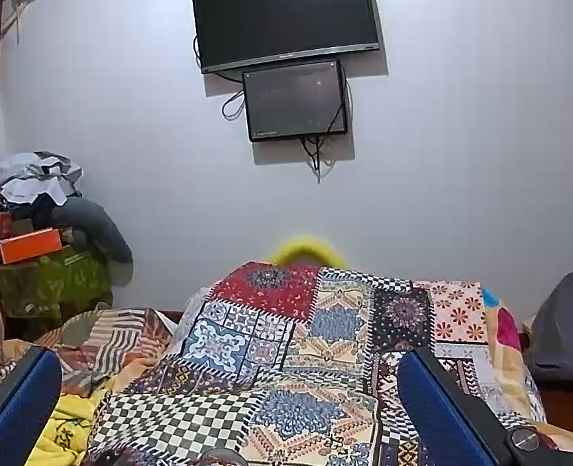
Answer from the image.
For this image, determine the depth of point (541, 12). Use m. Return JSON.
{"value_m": 1.26}

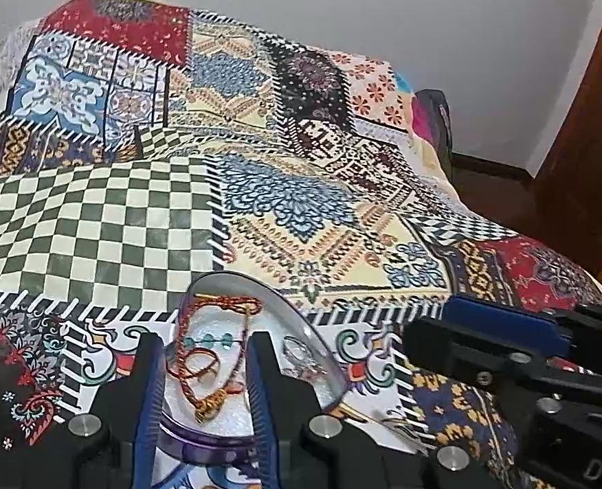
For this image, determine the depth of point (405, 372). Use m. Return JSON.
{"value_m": 0.26}

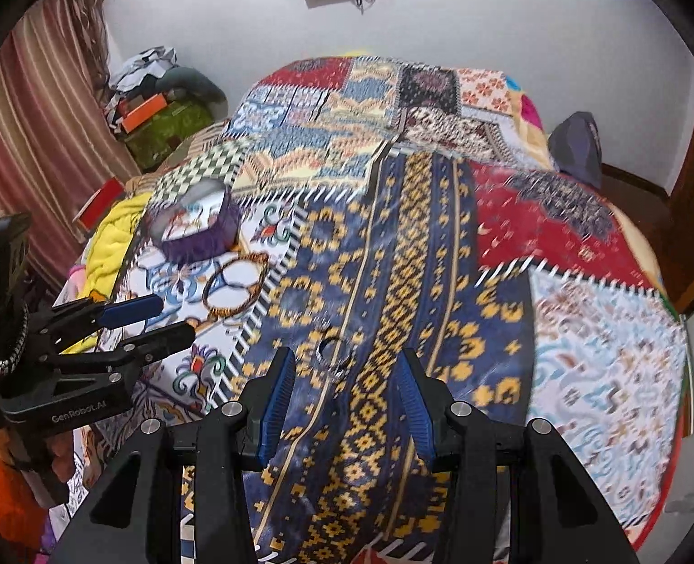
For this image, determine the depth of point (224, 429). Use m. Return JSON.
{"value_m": 0.06}

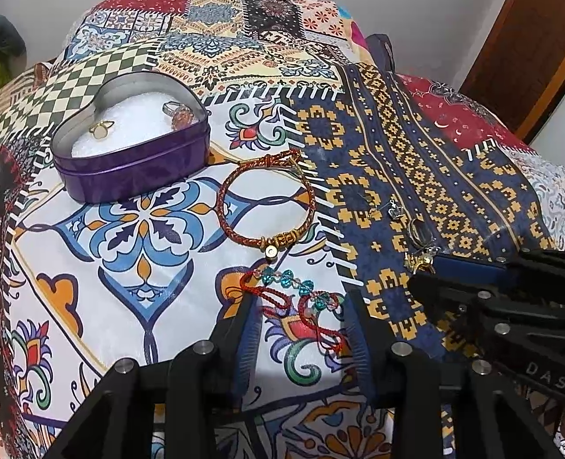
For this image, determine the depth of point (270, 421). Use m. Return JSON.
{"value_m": 0.09}

